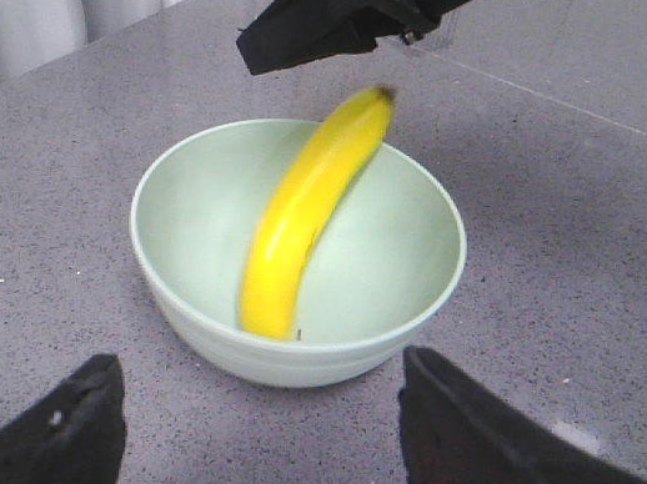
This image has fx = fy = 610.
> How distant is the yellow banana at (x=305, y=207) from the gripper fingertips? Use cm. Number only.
26.7
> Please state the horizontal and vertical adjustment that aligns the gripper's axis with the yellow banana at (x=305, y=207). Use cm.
3.1 right, 3.6 down
